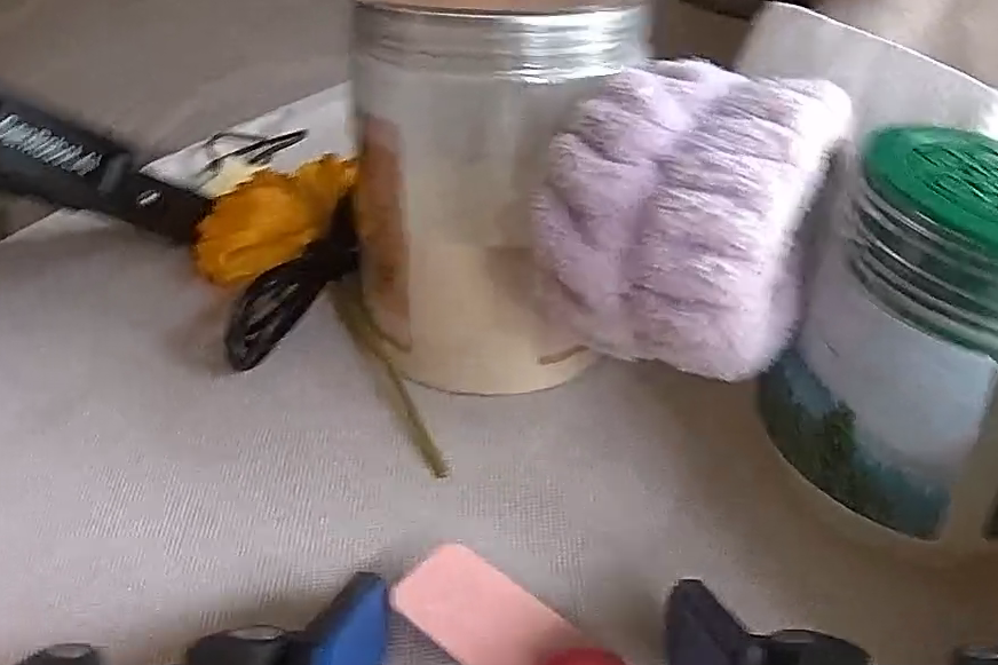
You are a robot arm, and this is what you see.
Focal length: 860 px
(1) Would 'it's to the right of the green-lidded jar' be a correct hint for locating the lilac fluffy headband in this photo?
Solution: No
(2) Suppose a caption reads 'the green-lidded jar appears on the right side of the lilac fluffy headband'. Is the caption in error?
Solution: No
